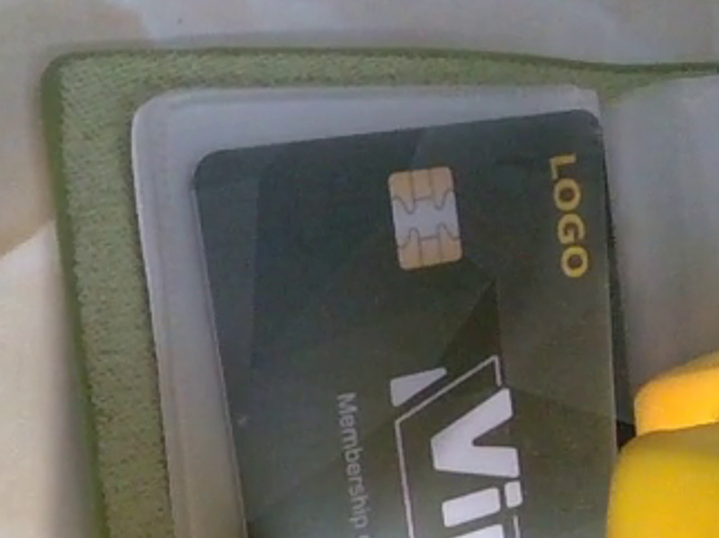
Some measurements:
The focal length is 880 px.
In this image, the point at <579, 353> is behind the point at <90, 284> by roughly 23 millimeters.
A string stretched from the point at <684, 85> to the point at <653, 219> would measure 20 millimeters.
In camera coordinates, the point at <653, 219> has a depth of 121 millimeters.
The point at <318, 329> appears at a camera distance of 95 millimeters.
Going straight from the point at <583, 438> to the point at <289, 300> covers 44 millimeters.
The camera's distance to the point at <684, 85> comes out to 126 millimeters.
